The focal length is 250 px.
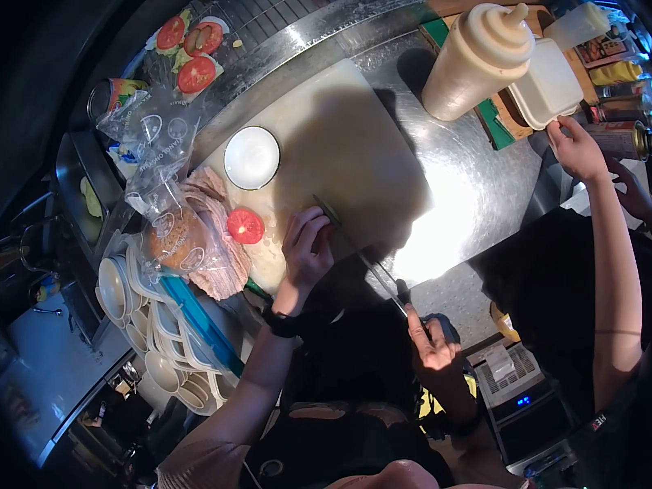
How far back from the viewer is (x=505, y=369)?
973mm

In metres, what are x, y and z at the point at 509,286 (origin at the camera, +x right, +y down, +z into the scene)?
(0.449, 0.102, 0.485)

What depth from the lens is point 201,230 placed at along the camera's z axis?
1.121 feet

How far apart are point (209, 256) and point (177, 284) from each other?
0.271ft

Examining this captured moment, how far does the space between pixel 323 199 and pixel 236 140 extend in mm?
172

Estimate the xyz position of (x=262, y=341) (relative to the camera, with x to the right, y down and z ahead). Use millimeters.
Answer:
(-104, 155, 371)

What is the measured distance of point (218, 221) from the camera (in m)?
0.38

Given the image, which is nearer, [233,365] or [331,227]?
[331,227]

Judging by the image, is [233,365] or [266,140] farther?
[233,365]

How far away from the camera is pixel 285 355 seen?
0.38 meters

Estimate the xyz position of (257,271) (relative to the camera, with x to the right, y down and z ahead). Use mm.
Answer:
(-123, 48, 437)

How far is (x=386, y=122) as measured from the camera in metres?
0.33

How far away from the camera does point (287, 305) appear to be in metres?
0.38

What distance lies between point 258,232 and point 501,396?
54.15 inches

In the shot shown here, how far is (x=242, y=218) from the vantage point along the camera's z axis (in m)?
0.40

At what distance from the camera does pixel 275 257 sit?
42.4 cm

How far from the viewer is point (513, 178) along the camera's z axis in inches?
12.52

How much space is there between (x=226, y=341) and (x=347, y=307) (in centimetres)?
24.1

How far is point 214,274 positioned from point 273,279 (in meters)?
0.11

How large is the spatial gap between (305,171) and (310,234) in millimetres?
101
